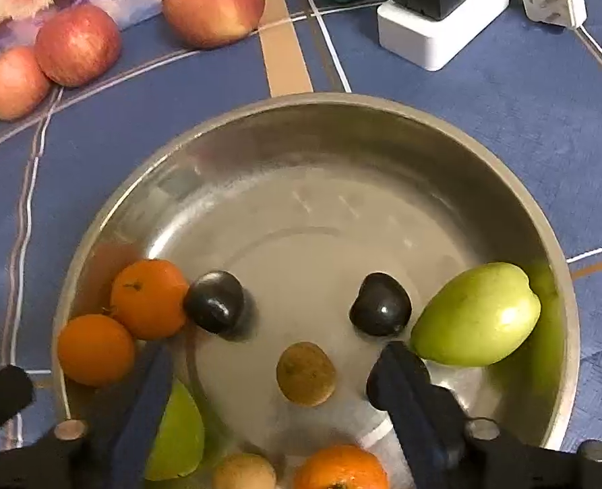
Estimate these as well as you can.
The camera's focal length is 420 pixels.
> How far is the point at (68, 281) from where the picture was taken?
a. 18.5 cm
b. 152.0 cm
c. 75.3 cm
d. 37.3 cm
a
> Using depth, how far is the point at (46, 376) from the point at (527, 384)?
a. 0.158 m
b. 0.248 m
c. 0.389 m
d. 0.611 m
b
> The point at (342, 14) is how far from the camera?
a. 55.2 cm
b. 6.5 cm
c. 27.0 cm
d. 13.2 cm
c
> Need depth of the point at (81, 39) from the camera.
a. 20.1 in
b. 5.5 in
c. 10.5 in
c
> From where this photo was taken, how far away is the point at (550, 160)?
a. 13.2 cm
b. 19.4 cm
b
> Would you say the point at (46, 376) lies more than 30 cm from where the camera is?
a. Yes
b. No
b
